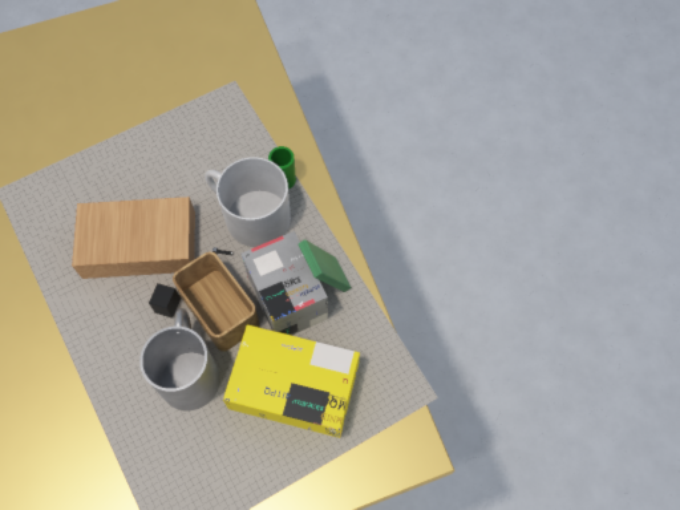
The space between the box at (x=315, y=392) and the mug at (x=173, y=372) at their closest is 2 centimeters.
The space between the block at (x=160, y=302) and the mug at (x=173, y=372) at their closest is 3 centimeters.
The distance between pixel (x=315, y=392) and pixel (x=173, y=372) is 19 centimeters.
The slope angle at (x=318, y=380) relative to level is 0 deg.
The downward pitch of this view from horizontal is 66 deg.
